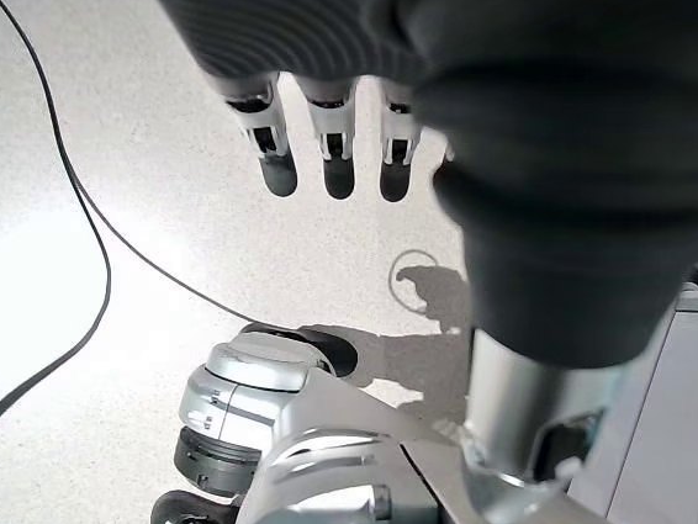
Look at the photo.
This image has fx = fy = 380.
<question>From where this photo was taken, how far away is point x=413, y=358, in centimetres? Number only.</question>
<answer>67.9</answer>
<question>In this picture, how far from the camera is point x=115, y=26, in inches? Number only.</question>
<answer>26.7</answer>
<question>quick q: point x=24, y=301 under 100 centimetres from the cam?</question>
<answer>Yes</answer>
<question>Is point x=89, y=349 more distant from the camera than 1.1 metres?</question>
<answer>No</answer>
